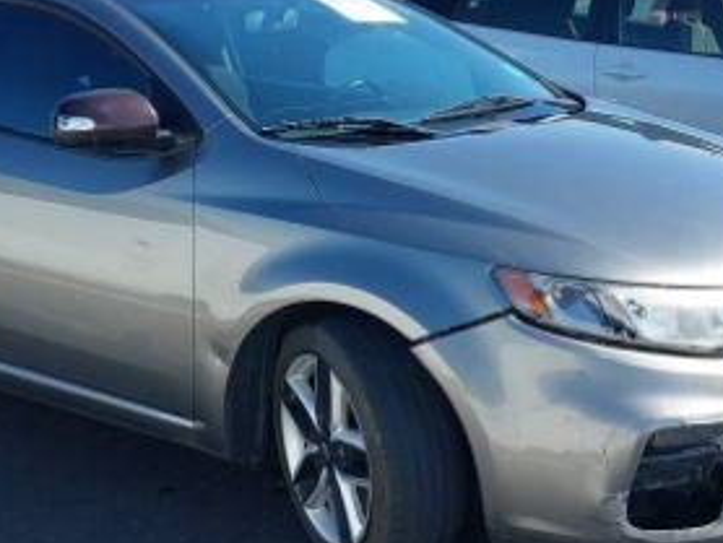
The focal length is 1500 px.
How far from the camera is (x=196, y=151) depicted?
414 cm

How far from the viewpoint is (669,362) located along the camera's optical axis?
3.48m

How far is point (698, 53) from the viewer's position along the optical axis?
799 centimetres

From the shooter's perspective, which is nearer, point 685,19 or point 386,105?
point 386,105

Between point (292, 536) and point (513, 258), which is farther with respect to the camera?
point (292, 536)

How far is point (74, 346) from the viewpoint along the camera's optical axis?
4.41 metres

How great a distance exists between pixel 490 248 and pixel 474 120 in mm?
994

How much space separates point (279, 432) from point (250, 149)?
771mm

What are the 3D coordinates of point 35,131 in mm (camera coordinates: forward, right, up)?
(4563, -997, 429)

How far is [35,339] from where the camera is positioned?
178 inches

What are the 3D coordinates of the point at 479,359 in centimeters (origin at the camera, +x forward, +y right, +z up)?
(354, 28, -21)

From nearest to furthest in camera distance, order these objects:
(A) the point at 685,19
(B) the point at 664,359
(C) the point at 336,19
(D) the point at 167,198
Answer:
1. (B) the point at 664,359
2. (D) the point at 167,198
3. (C) the point at 336,19
4. (A) the point at 685,19

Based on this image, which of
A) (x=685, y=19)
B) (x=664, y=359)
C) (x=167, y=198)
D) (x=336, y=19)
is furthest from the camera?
(x=685, y=19)

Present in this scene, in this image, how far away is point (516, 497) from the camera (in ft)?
11.7

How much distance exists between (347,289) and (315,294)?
0.36 ft

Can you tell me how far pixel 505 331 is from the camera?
3524 millimetres

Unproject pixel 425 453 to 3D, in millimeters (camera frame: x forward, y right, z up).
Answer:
(3640, 155, -442)

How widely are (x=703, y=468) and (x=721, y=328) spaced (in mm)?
330

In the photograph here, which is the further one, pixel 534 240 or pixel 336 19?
pixel 336 19

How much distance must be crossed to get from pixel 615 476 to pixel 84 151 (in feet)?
6.07

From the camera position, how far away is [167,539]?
420 centimetres

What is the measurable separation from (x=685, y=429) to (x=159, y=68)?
1.84 meters

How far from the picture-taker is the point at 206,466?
4.79m
